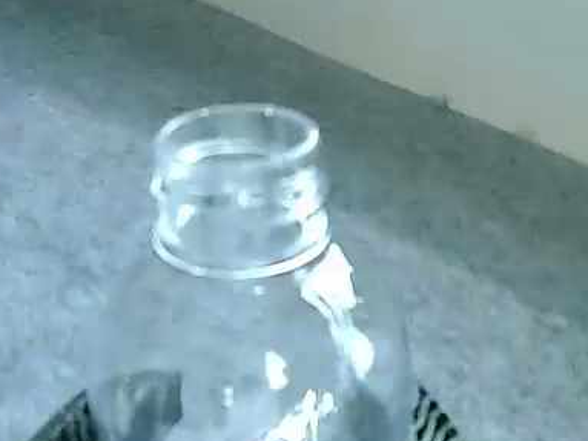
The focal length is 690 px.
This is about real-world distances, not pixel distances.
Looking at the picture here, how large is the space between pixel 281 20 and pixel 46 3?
0.183 metres

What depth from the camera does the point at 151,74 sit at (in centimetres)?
46.5

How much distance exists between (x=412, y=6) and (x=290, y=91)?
0.103 metres

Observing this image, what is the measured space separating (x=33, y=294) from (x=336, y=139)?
21.2 cm

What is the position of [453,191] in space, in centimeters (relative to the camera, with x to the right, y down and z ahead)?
(9.0, -1.6, 39.2)

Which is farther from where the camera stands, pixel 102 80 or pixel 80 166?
pixel 102 80

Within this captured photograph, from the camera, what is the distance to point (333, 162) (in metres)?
0.401

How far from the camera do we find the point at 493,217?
37.5 cm

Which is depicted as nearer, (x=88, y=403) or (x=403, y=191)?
(x=88, y=403)

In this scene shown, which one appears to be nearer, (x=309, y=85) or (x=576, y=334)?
(x=576, y=334)

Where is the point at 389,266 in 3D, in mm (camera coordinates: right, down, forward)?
(45, 22, 325)

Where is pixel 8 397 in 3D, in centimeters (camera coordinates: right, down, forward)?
(-9.7, 6.0, 23.3)

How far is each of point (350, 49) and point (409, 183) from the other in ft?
0.568

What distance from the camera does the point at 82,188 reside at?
1.123 ft

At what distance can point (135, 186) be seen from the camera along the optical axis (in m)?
0.351

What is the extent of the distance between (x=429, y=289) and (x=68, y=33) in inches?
13.20

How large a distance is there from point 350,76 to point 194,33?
12.9 cm

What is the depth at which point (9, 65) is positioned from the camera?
1.458 ft

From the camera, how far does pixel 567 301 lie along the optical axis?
0.322 m

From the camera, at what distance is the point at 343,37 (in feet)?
1.731

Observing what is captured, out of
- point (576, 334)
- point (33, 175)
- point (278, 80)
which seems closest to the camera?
point (576, 334)

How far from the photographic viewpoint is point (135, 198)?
341 mm

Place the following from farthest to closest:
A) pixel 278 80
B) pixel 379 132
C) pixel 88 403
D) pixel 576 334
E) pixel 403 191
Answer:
pixel 278 80, pixel 379 132, pixel 403 191, pixel 576 334, pixel 88 403
